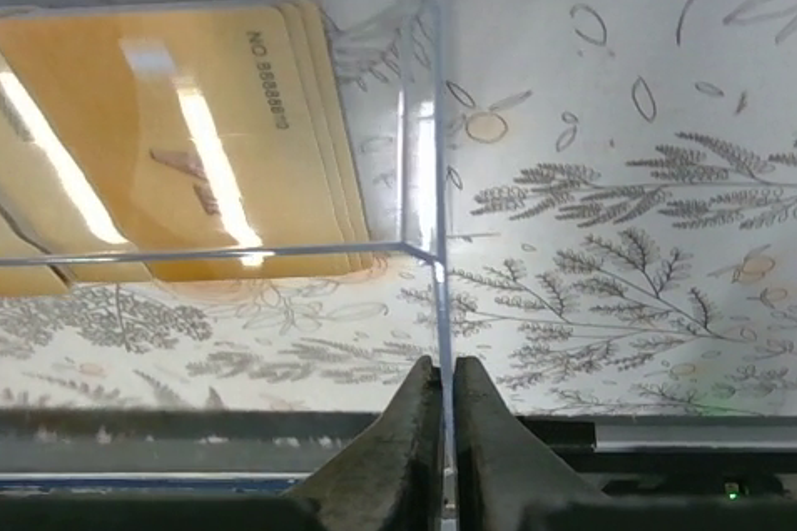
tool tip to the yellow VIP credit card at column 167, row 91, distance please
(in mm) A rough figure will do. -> 81
